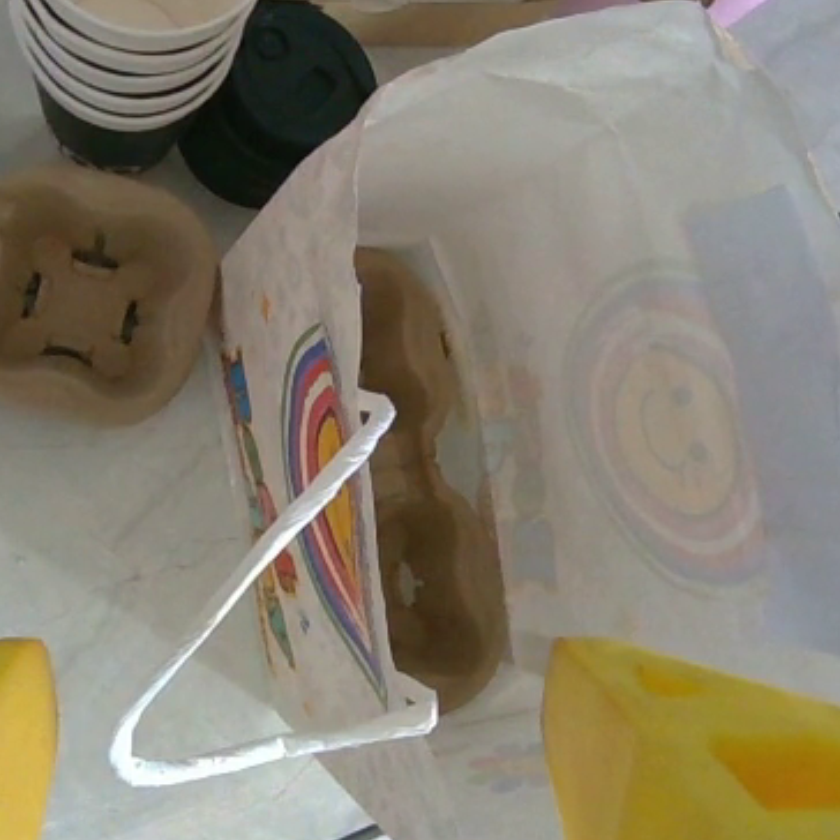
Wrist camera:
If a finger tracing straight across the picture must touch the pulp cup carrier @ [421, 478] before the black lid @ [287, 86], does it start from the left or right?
right
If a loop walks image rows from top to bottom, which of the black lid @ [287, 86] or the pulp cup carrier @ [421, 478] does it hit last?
the pulp cup carrier
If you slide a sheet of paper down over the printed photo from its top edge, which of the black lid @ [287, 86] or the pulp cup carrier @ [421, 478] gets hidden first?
the black lid
